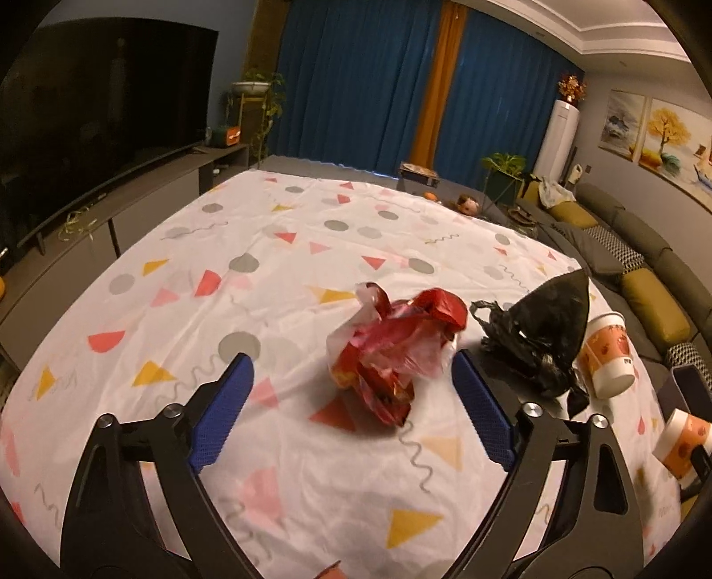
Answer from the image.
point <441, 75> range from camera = 2.14 m
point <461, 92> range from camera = 2.23 m
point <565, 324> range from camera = 0.18 m
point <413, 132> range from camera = 2.59 m
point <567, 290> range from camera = 0.18 m
